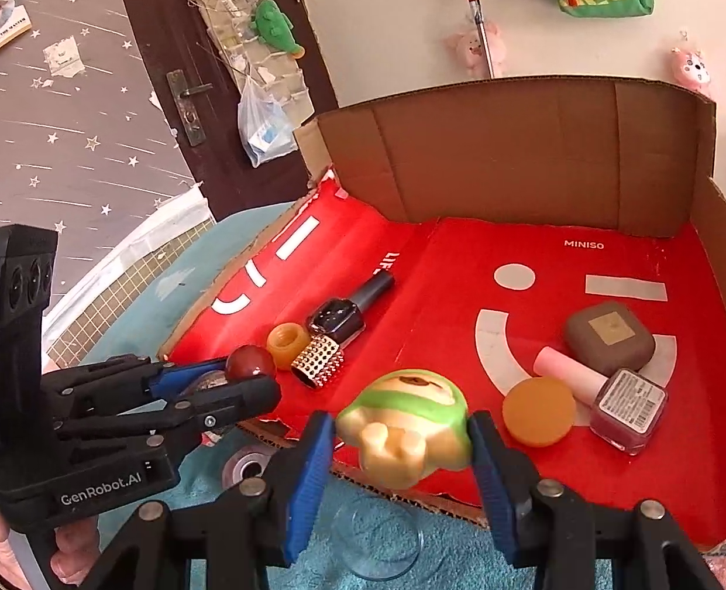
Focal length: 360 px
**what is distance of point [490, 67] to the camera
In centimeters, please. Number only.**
97

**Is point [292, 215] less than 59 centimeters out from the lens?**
Yep.

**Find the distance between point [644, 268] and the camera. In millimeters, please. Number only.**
215

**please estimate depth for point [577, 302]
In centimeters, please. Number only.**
22

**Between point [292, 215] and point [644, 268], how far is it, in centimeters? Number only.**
31

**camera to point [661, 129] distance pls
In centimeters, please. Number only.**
18

